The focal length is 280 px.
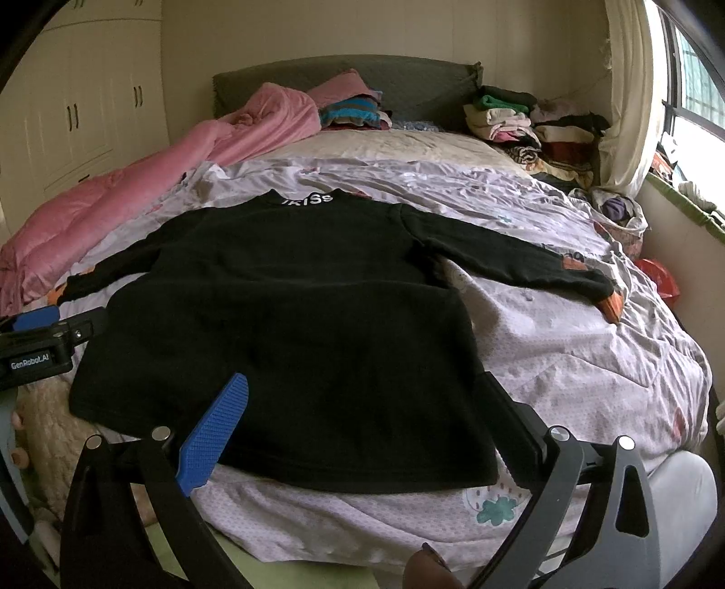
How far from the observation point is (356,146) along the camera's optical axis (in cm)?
106.1

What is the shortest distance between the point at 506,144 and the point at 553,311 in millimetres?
1603

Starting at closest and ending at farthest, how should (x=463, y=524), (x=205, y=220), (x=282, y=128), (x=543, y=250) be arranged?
(x=463, y=524), (x=543, y=250), (x=205, y=220), (x=282, y=128)

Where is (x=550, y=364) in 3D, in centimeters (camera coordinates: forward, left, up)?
(21.3, -18.0, -6.4)

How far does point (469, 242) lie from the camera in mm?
375

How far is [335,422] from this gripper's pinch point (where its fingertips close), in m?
0.082

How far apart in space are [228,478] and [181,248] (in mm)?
331

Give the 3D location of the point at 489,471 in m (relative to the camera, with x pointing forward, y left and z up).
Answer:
(0.152, -0.091, -0.123)

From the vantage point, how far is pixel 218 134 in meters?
0.890

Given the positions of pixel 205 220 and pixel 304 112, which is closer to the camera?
pixel 205 220

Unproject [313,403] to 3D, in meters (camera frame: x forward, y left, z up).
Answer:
(0.197, 0.035, -0.080)

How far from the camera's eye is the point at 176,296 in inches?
10.54

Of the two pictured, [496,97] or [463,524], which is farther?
[496,97]

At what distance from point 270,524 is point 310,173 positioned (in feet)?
2.393

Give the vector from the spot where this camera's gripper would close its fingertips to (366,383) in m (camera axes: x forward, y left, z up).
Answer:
(0.078, -0.004, -0.030)

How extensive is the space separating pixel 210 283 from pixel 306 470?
226 millimetres

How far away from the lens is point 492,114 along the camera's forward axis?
1.293 m

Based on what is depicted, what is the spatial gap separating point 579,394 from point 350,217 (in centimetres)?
38.1

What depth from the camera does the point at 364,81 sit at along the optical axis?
1.592 metres

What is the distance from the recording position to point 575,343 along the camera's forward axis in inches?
8.66

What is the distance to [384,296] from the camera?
26.9cm

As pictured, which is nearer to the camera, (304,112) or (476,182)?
(476,182)

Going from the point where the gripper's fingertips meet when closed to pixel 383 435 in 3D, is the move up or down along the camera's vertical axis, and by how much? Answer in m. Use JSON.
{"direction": "down", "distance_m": 0.062}

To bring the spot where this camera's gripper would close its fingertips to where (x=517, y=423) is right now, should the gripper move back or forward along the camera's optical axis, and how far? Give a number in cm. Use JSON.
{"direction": "back", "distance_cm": 5.8}

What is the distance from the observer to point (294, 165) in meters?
0.739

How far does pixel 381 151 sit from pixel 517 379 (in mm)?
1005

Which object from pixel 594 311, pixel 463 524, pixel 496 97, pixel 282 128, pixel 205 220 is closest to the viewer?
pixel 463 524
